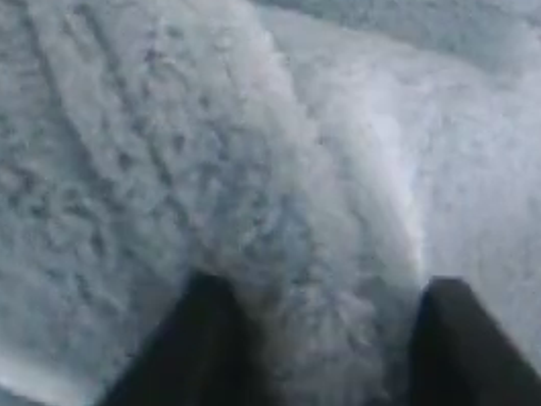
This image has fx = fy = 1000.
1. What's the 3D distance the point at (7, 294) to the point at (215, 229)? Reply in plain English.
A straight line from the point at (7, 294) to the point at (215, 229) would be 27 mm long.
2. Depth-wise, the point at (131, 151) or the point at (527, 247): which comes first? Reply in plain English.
The point at (131, 151) and the point at (527, 247) differ in depth, and the closer of them is the point at (131, 151).
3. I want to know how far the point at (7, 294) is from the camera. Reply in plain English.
The point at (7, 294) lies at roughly 118 mm from the camera.
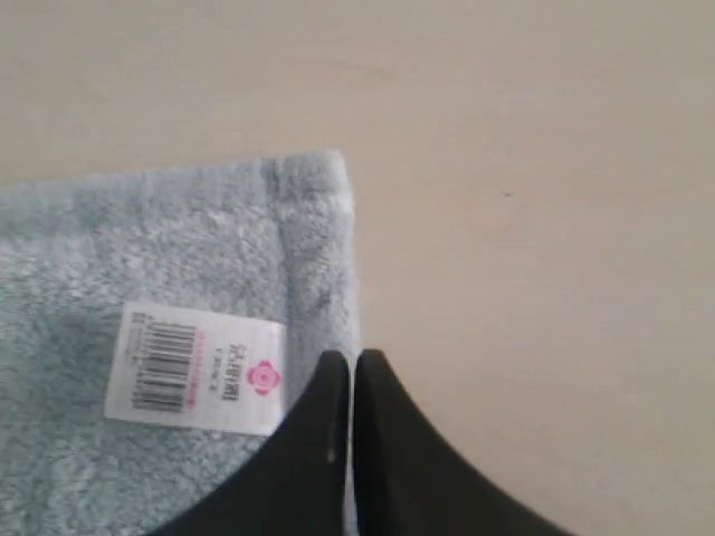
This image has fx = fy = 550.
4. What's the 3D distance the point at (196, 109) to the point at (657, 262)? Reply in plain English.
A straight line from the point at (196, 109) to the point at (657, 262) would be 153 mm long.
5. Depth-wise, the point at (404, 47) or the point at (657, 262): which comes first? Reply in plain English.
The point at (404, 47) and the point at (657, 262) differ in depth, and the closer of them is the point at (657, 262).
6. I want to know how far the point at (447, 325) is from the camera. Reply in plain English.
The point at (447, 325) lies at roughly 161 mm from the camera.
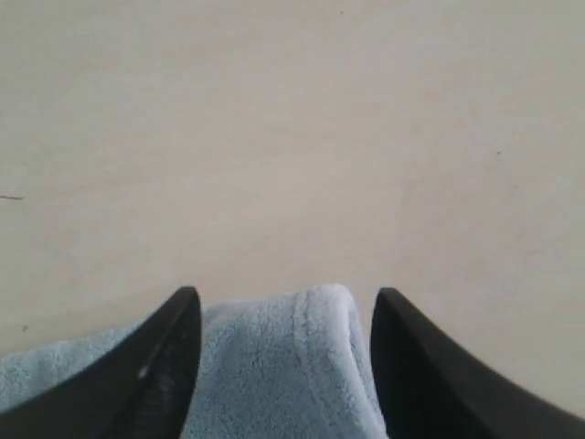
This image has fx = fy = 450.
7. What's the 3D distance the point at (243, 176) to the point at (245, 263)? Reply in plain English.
A straight line from the point at (243, 176) to the point at (245, 263) would be 53 mm long.
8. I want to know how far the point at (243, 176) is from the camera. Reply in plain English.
The point at (243, 176) lies at roughly 272 mm from the camera.
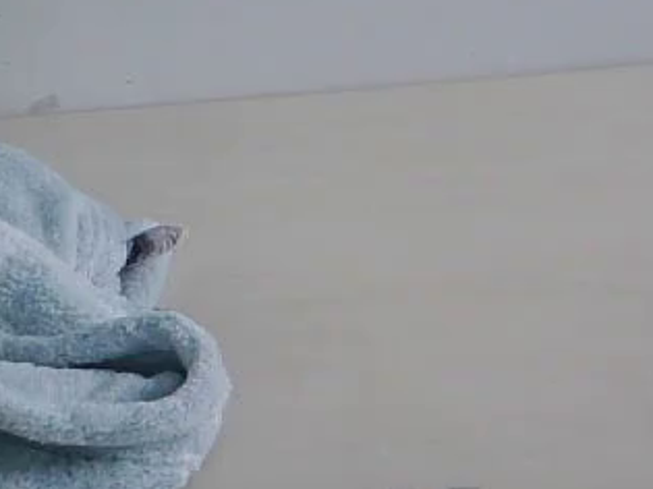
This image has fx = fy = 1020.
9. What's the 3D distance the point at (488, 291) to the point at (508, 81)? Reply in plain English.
A straight line from the point at (488, 291) to the point at (508, 81) would be 240 mm long.
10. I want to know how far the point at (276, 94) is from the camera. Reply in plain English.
The point at (276, 94) lies at roughly 677 mm from the camera.
